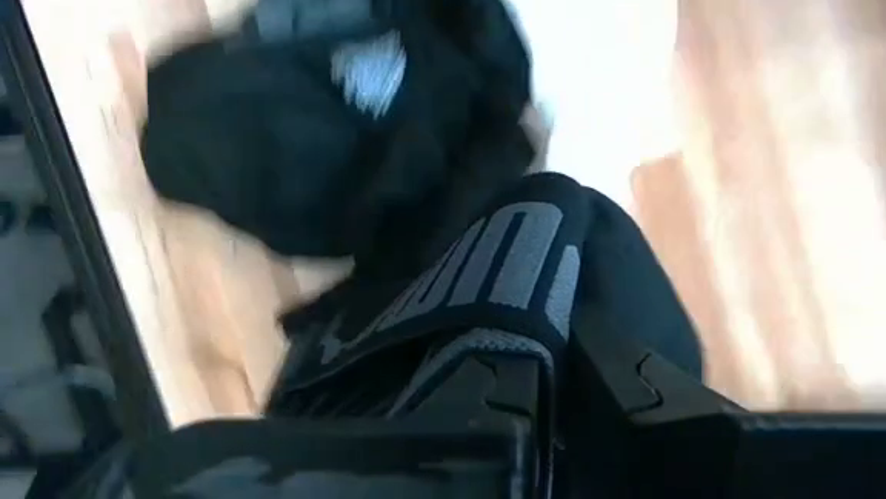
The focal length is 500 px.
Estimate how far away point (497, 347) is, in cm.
7.6
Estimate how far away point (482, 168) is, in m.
0.24
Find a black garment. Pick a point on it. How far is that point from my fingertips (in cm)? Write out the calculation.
Where the fingertips would meet: at (550, 309), depth ≈ 10.9 cm
Black garment: at (340, 173), depth ≈ 23.7 cm
Forward = object depth - fingertip depth = 23.7 - 10.9 = 12.8 cm
Right of the fingertips ≈ -8.7 cm
Down from the fingertips ≈ -4.3 cm
Total distance = √(forward² + right² + down²) = √(12.8² + (-8.7)² + (-4.3)²) = 16.1 cm
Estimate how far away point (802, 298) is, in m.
0.29
